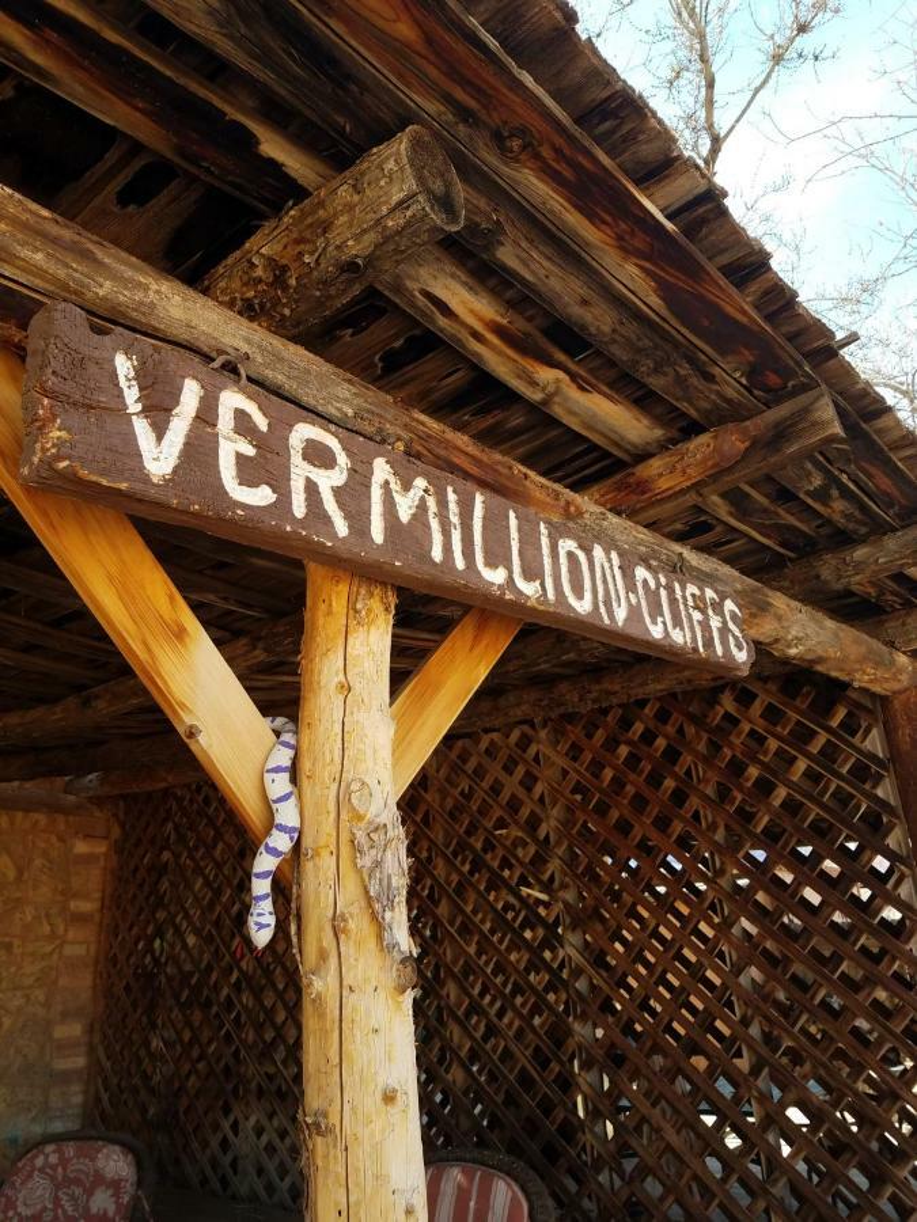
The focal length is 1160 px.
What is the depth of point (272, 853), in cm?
169.1
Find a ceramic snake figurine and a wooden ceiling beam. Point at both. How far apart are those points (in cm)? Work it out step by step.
Ceramic snake figurine: pixel (276, 834), depth ~ 169.5 cm
Wooden ceiling beam: pixel (341, 235), depth ~ 168.3 cm
Gap in the image plane ~ 87.9 cm
Depth gap = 169.5 - 168.3 = 1.2 cm
Total distance = sqrt(gap in the image plane**2 + depth gap**2) = sqrt(87.9**2 + 1.2**2) = 87.9 cm
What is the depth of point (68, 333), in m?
1.33
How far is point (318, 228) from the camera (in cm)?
169.6
